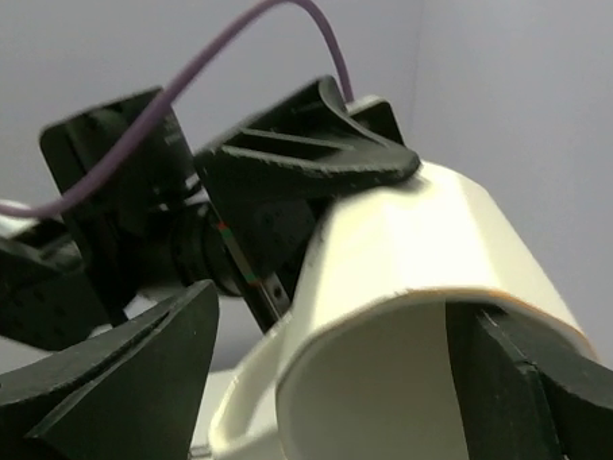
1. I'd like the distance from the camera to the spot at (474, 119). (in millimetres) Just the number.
733
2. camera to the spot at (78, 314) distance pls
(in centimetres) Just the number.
30.4
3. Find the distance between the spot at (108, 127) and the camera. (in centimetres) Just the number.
27.3
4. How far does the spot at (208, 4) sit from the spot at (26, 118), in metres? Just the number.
0.274
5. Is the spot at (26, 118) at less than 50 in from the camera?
yes
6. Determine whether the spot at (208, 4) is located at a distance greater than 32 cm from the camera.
yes
